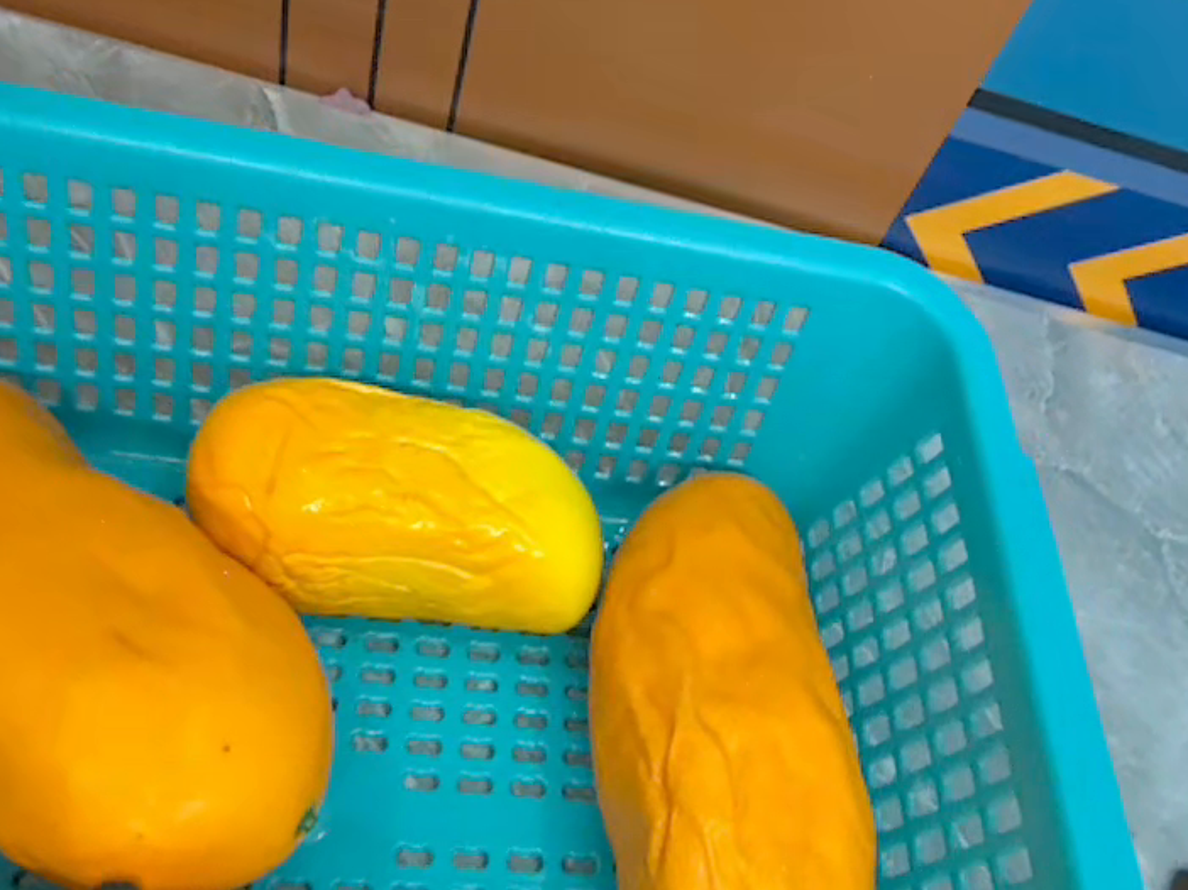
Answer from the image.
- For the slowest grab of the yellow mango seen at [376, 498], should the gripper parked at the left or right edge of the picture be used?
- right
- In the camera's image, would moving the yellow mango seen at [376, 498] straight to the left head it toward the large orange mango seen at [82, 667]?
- yes
